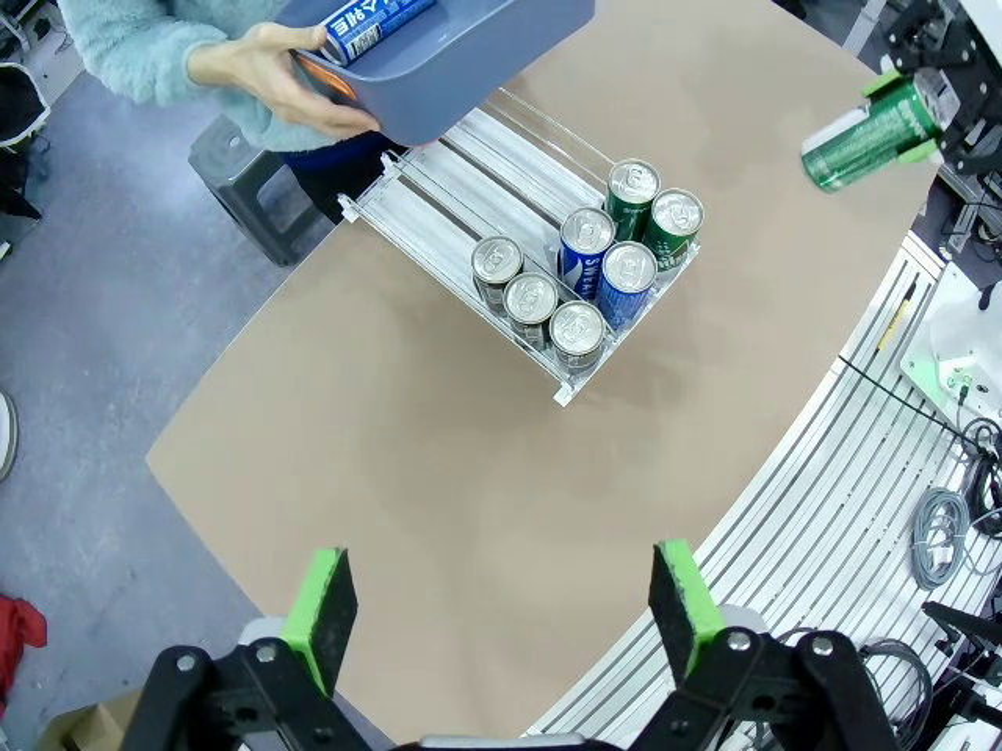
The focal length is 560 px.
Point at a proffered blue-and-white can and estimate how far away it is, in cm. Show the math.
Location: (589, 227)
Endpoints: (561, 244), (601, 257)
Apparent size = sqrt((601 - 561)^2 + (257 - 244)^2) = 42 px
Physical size: about 4.0 cm
Distance = focal length * physical size / apparent size = 560 * 4.0 / 42 = 53.3 cm
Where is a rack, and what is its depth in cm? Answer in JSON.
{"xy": [509, 172], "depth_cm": 68.5}
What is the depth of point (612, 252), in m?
0.51
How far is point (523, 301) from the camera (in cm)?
52.8
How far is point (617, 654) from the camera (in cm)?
69.3
